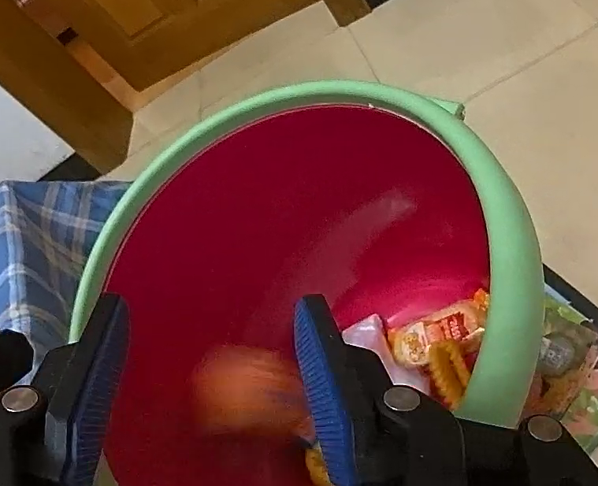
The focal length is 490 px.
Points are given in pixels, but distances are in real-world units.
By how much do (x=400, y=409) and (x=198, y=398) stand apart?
26.0 cm

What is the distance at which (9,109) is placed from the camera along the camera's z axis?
1249mm

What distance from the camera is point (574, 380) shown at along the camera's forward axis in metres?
0.336

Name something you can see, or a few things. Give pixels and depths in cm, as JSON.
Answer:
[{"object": "picture book", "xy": [589, 372], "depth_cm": 33.2}]

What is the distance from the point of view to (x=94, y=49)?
1.516 m

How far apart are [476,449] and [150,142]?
1.507m

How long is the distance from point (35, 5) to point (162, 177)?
5.055 ft

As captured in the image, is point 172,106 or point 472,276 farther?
point 172,106

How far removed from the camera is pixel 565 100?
2.555 ft

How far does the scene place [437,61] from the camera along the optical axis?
1000mm

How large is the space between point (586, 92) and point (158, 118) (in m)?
1.257

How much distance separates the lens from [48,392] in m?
0.083

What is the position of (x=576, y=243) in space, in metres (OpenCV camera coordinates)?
(0.426, 0.013, 0.660)

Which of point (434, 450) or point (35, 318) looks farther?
point (35, 318)

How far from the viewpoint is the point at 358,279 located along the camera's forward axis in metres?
0.387

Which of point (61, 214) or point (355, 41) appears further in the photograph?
point (355, 41)

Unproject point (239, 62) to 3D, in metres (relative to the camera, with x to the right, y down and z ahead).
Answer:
(-0.173, -0.552, 1.417)

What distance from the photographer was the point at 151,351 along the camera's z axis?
0.983 ft
